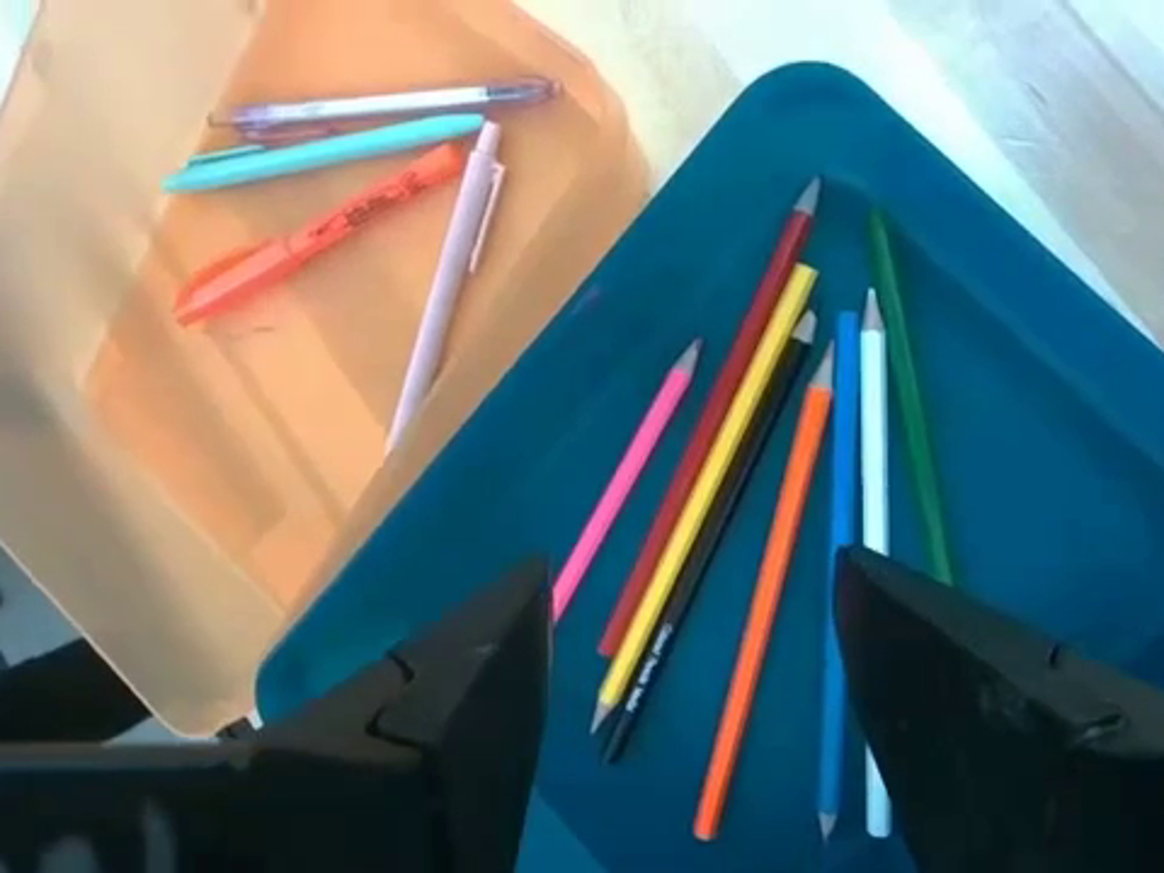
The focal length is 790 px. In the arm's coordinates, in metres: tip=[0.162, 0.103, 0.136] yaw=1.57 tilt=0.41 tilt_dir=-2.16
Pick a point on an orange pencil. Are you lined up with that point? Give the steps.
Orange pencil: pixel (818, 398)
Where the gripper would land: (806, 442)
Gap right in the image ≈ 0.003 m
Gap up in the image ≈ 0.013 m
Image right, in the arm's axes = (cos(yaw), sin(yaw)) = (cos(1.57), sin(1.57)) = (0.001, 1.000)
Image up, in the arm's axes = (-sin(yaw), cos(yaw)) = (-1.000, 0.001)
Move = gap right × image right + gap up × image up = 0.003 × (0.001, 1.000) + 0.013 × (-1.000, 0.001) = (-0.013, 0.003) m
Goal = tip + move = (0.162, 0.103) + (-0.013, 0.003) = (0.149, 0.106) m
Distance to move = √((-0.013)² + 0.003²) = 0.013 m
Lined up (within 0.02 m)? 0.013 < 0.02, so yes
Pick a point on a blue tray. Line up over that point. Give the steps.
Blue tray: pixel (1145, 534)
Where the gripper would land: (806, 442)
Gap right in the image ≈ 0.095 m
Gap up in the image ≈ -0.024 m
Image right, in the arm's axes = (cos(yaw), sin(yaw)) = (cos(1.57), sin(1.57)) = (0.001, 1.000)
Image up, in the arm's axes = (-sin(yaw), cos(yaw)) = (-1.000, 0.001)
Move = gap right × image right + gap up × image up = 0.095 × (0.001, 1.000) + (-0.024) × (-1.000, 0.001) = (0.024, 0.095) m
Goal = tip + move = (0.162, 0.103) + (0.024, 0.095) = (0.186, 0.198) m
Distance to move = √(0.024² + 0.095²) = 0.098 m
Lined up before moving (within 0.02 m)? 0.098 ≥ 0.02, so no
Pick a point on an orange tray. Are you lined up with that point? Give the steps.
Orange tray: pixel (156, 449)
Where the gripper would land: (806, 442)
Gap right in the image ≈ -0.277 m
Gap up in the image ≈ -0.016 m
Image right, in the arm's axes = (cos(yaw), sin(yaw)) = (cos(1.57), sin(1.57)) = (0.001, 1.000)
Image up, in the arm's axes = (-sin(yaw), cos(yaw)) = (-1.000, 0.001)
Move = gap right × image right + gap up × image up = -0.277 × (0.001, 1.000) + (-0.016) × (-1.000, 0.001) = (0.016, -0.277) m
Goal = tip + move = (0.162, 0.103) + (0.016, -0.277) = (0.178, -0.174) m
Distance to move = √(0.016² + (-0.277)²) = 0.277 m
Lined up (within 0.02 m)? 0.277 ≥ 0.02, so no
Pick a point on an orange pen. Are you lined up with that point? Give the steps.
Orange pen: pixel (263, 265)
Where the gripper would land: (806, 442)
Gap right in the image ≈ -0.208 m
Gap up in the image ≈ 0.060 m
Image right, in the arm's axes = (cos(yaw), sin(yaw)) = (cos(1.57), sin(1.57)) = (0.001, 1.000)
Image up, in the arm's axes = (-sin(yaw), cos(yaw)) = (-1.000, 0.001)
Move = gap right × image right + gap up × image up = -0.208 × (0.001, 1.000) + 0.060 × (-1.000, 0.001) = (-0.060, -0.208) m
Goal = tip + move = (0.162, 0.103) + (-0.060, -0.208) = (0.102, -0.105) m
Distance to move = √((-0.060)² + (-0.208)²) = 0.216 m
Lined up (within 0.02 m)? 0.216 ≥ 0.02, so no
